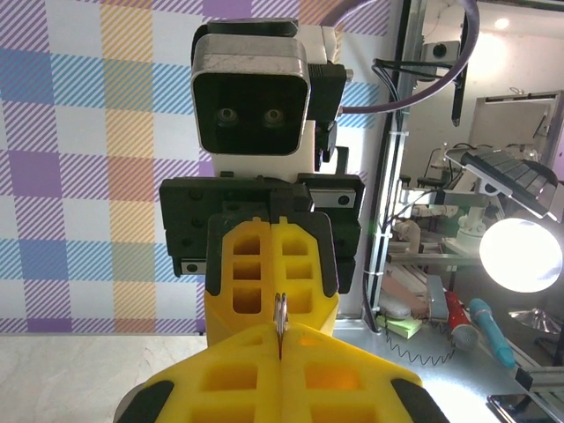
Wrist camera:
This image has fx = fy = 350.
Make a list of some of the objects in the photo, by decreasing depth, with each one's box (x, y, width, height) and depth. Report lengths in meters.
1. red cylindrical object: [445, 292, 26, 38]; 0.767 m
2. green sticky note pad: [376, 315, 46, 24]; 0.730 m
3. white round lamp: [479, 219, 83, 74]; 0.608 m

